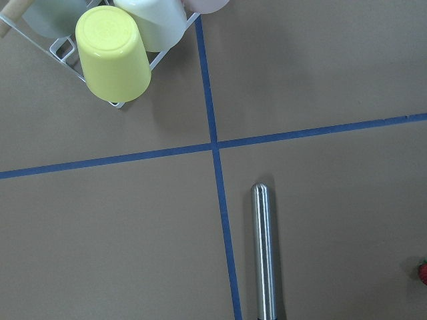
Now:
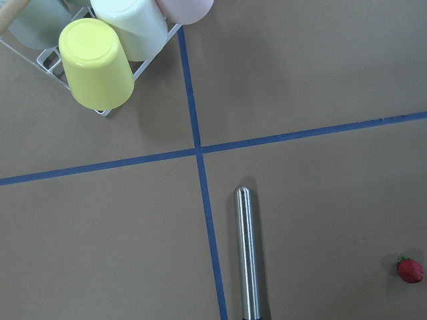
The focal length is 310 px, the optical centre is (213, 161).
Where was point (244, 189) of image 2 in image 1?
[262, 186]
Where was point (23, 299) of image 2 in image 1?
[34, 292]
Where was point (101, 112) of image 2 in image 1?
[115, 104]
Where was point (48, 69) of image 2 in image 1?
[61, 59]
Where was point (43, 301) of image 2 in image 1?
[55, 295]
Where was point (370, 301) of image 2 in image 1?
[389, 305]
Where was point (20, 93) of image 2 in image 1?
[32, 83]
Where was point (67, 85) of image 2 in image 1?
[80, 75]
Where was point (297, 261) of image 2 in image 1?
[314, 261]
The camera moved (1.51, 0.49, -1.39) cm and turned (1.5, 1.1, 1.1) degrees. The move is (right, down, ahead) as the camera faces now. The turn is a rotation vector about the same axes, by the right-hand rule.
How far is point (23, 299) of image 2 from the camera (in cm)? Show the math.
In image 1: (34, 292)
Lens distortion: small
Corrected for the turn = (34, 292) rotated by (-1.5, -1.1, -1.1) degrees = (27, 307)
Parallax in y = 307 − 299 = 8 px, too small to triangulate
Estimated depth ≈ 43.6 cm
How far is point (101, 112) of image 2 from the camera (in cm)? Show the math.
In image 1: (115, 104)
Lens distortion: small
Corrected for the turn = (115, 104) rotated by (-1.5, -1.1, -1.1) degrees = (108, 114)
Parallax in x = 108 − 101 = 7 px, too small to triangulate
Estimated depth ≈ 45.7 cm
